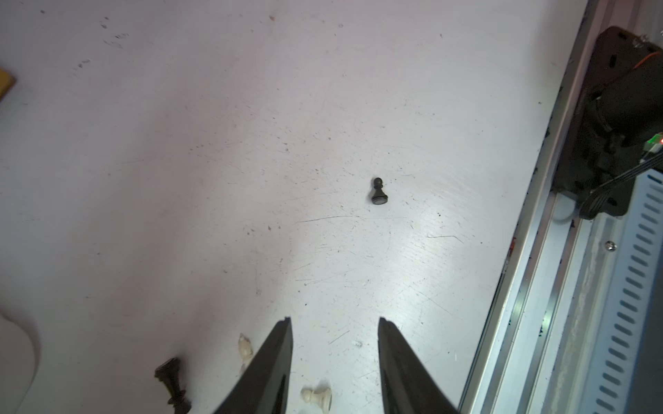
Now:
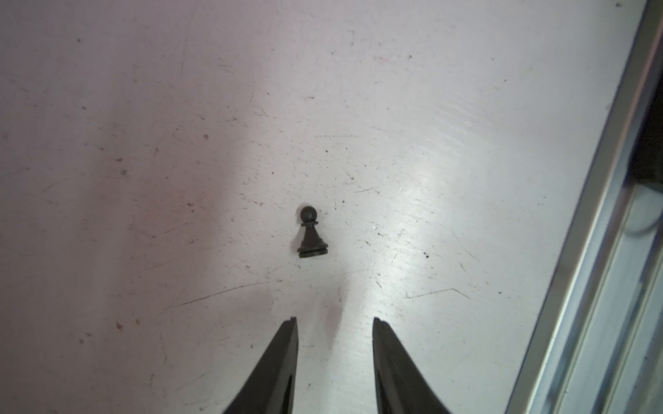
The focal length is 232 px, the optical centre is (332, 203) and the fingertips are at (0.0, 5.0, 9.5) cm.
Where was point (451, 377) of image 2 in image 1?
[452, 290]
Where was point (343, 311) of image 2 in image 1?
[391, 239]
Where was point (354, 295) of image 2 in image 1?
[397, 231]
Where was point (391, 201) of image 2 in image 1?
[420, 183]
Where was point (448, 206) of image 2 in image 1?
[451, 190]
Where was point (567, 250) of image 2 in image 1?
[519, 229]
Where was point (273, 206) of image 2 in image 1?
[358, 177]
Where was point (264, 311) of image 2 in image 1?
[348, 232]
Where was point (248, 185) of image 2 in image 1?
[347, 164]
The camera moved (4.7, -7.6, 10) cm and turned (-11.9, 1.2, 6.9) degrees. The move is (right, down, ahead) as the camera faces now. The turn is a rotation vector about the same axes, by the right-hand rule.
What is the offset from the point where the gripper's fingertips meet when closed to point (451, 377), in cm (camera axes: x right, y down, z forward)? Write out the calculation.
Same point in image 1: (452, 290)
Lens distortion: small
Corrected for the turn = (452, 290) rotated by (11.9, -1.2, -6.9) degrees = (447, 224)
Parallax in y = 224 - 377 = -153 px
Pixels from centre = 224 - 203 = 21 px
Depth = (focal length × move down - pixels from centre × move ahead) / parallax = (232 × (-7.6) - 21 × 10) / (-153) = (-1763.2 - 210) / (-153) = -1973.2 / (-153) = 12.9 cm
Right of the camera ≈ 6.6 cm
Down from the camera ≈ 9.1 cm
From the fingertips = (right, down, depth) - fingertips = (6.6, 9.1, 12.9) - (0.0, 5.0, 9.5) = (6.6, 4.1, 3.4) cm
Would the fingertips close on that exact spot? no
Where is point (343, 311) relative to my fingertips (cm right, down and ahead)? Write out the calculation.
Same point in image 1: (391, 239)
Lens distortion: small
Corrected for the turn = (391, 239) rotated by (11.9, -1.2, -6.9) degrees = (386, 184)
Parallax in y = 184 - 311 = -127 px
Pixels from centre = 184 - 203 = -19 px
Depth = (focal length × move down - pixels from centre × move ahead) / parallax = (232 × (-7.6) - (-19) × 10) / (-127) = (-1763.2 - (-190)) / (-127) = -1573.2 / (-127) = 12.4 cm
Right of the camera ≈ 0.6 cm
Down from the camera ≈ 5.4 cm
From the fingertips = (right, down, depth) - fingertips = (0.6, 5.4, 12.4) - (0.0, 5.0, 9.5) = (0.6, 0.4, 2.9) cm
Would the fingertips close on that exact spot? no
